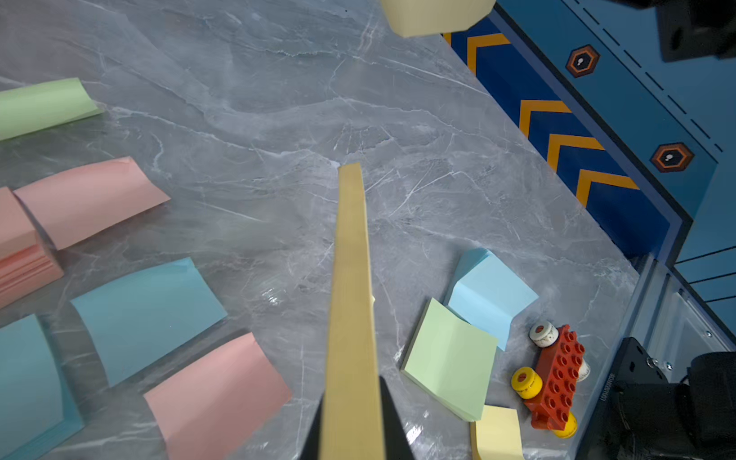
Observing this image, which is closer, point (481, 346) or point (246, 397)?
point (246, 397)

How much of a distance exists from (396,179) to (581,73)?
1.329ft

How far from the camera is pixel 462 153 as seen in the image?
18.00 inches

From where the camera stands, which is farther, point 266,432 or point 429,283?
point 429,283

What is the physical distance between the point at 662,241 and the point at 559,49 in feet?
1.177

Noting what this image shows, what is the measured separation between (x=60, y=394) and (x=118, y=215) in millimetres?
121

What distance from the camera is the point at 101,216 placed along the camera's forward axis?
229 mm

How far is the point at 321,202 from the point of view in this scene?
1.055 ft

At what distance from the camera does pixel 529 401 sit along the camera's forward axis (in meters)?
0.310

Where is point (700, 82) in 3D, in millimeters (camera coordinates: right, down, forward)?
(464, -194, 434)

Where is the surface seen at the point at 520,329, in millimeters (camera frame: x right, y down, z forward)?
(178, 109, 365)

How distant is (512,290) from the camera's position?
336 mm

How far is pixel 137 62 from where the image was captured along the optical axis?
0.978ft

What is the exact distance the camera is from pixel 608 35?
18.84 inches

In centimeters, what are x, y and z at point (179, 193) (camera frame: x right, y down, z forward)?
(-17.0, -3.1, 26.5)

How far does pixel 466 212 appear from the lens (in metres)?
0.409

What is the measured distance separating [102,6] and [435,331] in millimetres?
475

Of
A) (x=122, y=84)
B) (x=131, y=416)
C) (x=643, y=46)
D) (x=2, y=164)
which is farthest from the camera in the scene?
(x=643, y=46)

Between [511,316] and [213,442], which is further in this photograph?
[511,316]

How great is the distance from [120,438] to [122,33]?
35.5 cm

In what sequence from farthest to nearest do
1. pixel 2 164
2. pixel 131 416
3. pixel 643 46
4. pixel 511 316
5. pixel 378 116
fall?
pixel 643 46
pixel 378 116
pixel 511 316
pixel 2 164
pixel 131 416

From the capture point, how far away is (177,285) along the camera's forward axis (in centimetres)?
23.3

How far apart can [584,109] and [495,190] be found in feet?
0.839
